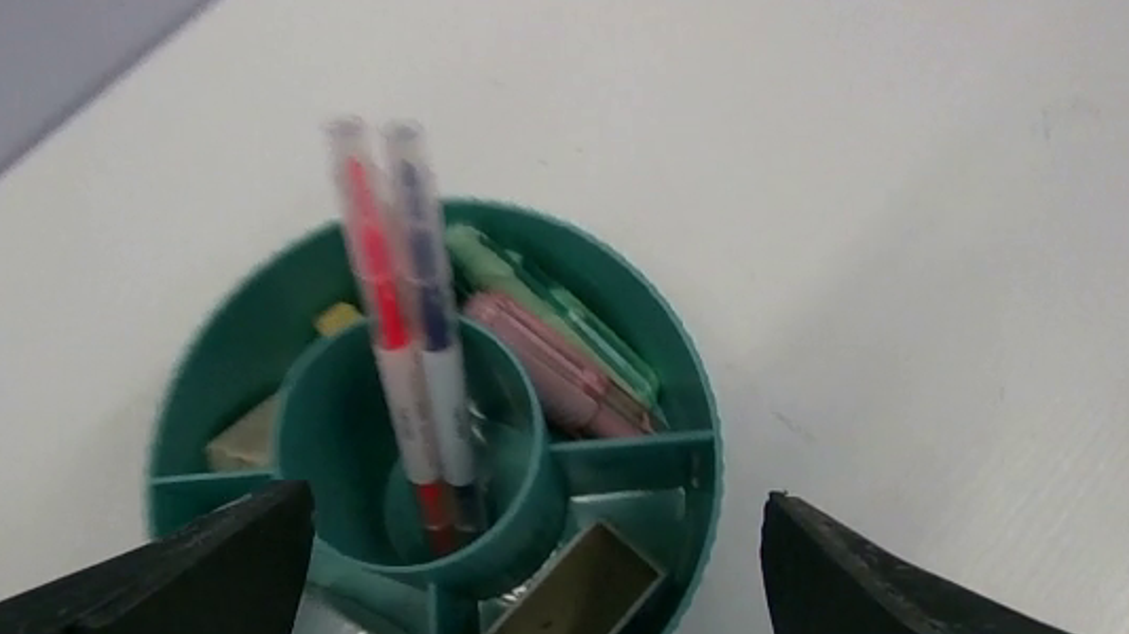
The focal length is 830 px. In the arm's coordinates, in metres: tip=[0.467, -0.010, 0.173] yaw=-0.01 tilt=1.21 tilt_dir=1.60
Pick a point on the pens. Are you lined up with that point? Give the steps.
Pens: pixel (387, 288)
Going straight down, the gripper lands at: (566, 574)
Error right in the image ≈ -0.035 m
Error up in the image ≈ 0.053 m
Image right, in the arm's axes = (cos(yaw), sin(yaw)) = (cos(-0.01), sin(-0.01)) = (1.000, -0.010)
Image up, in the arm's axes = (-sin(yaw), cos(yaw)) = (0.010, 1.000)
Move = error right * image right + error up * image up = -0.035 * (1.000, -0.010) + 0.053 * (0.010, 1.000) = (-0.034, 0.053) m
Goal = tip + move = (0.467, -0.010) + (-0.034, 0.053) = (0.433, 0.043) m
Length of the move = sqrt((-0.034)^2 + 0.053^2) = 0.063 m
Lined up (within 0.02 m)? 0.063 >= 0.02, so no
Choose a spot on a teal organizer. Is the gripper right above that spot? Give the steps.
Teal organizer: pixel (229, 349)
Going straight down, the gripper lands at: (566, 574)
Error right in the image ≈ -0.095 m
Error up in the image ≈ 0.060 m
Image right, in the arm's axes = (cos(yaw), sin(yaw)) = (cos(-0.01), sin(-0.01)) = (1.000, -0.010)
Image up, in the arm's axes = (-sin(yaw), cos(yaw)) = (0.010, 1.000)
Move = error right * image right + error up * image up = -0.095 * (1.000, -0.010) + 0.060 * (0.010, 1.000) = (-0.094, 0.061) m
Goal = tip + move = (0.467, -0.010) + (-0.094, 0.061) = (0.373, 0.051) m
Length of the move = sqrt((-0.094)^2 + 0.061^2) = 0.112 m
Lined up (within 0.02 m)? 0.112 >= 0.02, so no
